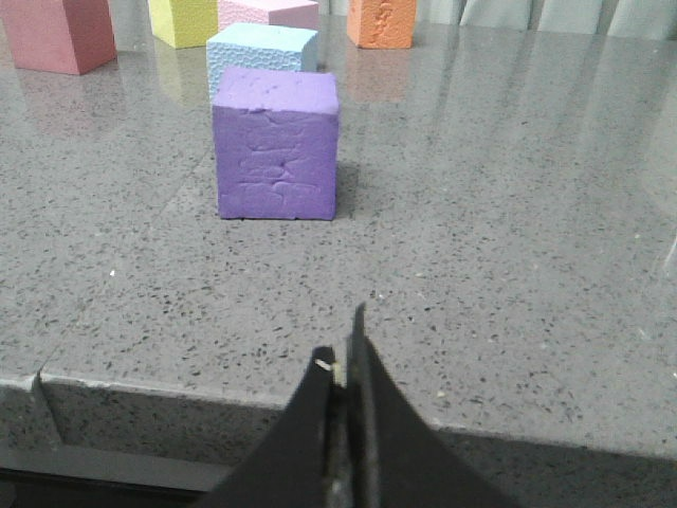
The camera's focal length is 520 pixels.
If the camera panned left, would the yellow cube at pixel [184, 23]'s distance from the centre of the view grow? No.
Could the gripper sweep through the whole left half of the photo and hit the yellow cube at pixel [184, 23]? Yes.
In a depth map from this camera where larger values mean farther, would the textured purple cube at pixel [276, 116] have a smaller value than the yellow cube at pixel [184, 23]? Yes.
